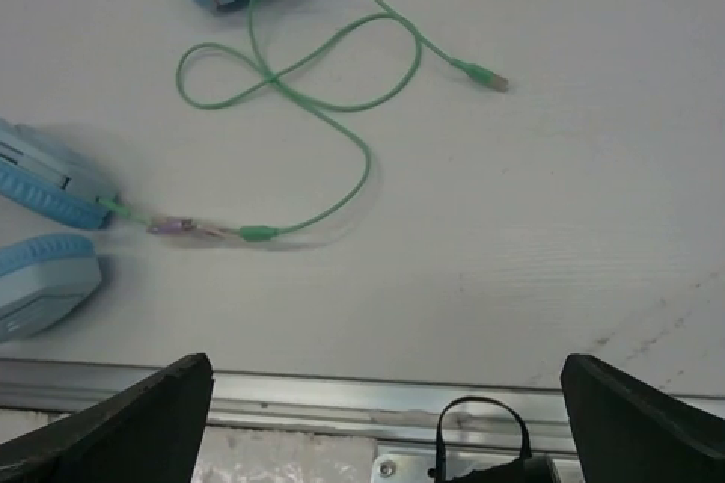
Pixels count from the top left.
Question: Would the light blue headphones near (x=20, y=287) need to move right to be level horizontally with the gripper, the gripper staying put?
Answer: yep

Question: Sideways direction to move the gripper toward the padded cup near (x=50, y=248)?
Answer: left

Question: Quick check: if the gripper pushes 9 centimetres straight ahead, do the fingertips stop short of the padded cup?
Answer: yep

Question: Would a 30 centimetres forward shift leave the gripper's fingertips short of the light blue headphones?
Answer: nope

